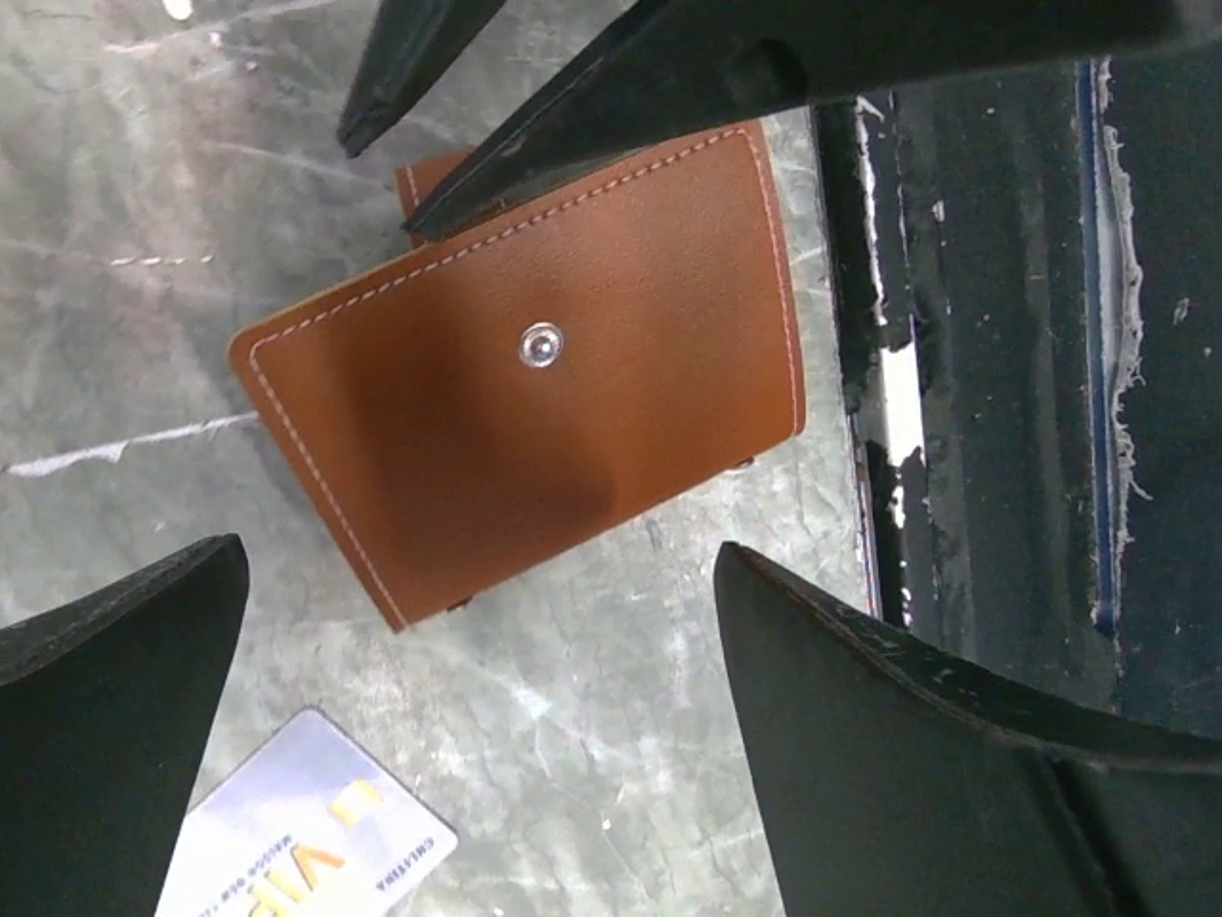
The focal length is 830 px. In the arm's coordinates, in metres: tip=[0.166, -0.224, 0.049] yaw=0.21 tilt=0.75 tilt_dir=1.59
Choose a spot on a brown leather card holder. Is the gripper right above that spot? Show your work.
Brown leather card holder: pixel (545, 371)
Where the gripper would land: (464, 533)
Offset right in the image ≈ 0.014 m
Offset up in the image ≈ 0.034 m
Image right, in the arm's axes = (cos(yaw), sin(yaw)) = (cos(0.21), sin(0.21)) = (0.978, 0.208)
Image up, in the arm's axes = (-sin(yaw), cos(yaw)) = (-0.208, 0.978)
Move = offset right · image right + offset up · image up = 0.014 · (0.978, 0.208) + 0.034 · (-0.208, 0.978) = (0.007, 0.036) m
Goal = tip + move = (0.166, -0.224) + (0.007, 0.036) = (0.173, -0.188) m
Length of the move = √(0.007² + 0.036²) = 0.037 m
Lined up (within 0.02 m)? 0.037 ≥ 0.02, so no
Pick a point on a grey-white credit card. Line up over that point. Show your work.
Grey-white credit card: pixel (314, 841)
Where the gripper would land: (464, 533)
Offset right in the image ≈ -0.035 m
Offset up in the image ≈ -0.082 m
Image right, in the arm's axes = (cos(yaw), sin(yaw)) = (cos(0.21), sin(0.21)) = (0.978, 0.208)
Image up, in the arm's axes = (-sin(yaw), cos(yaw)) = (-0.208, 0.978)
Move = offset right · image right + offset up · image up = -0.035 · (0.978, 0.208) + (-0.082) · (-0.208, 0.978) = (-0.017, -0.087) m
Goal = tip + move = (0.166, -0.224) + (-0.017, -0.087) = (0.149, -0.311) m
Length of the move = √((-0.017)² + (-0.087)²) = 0.089 m
Lined up before the move (within 0.02 m)? 0.089 ≥ 0.02, so no
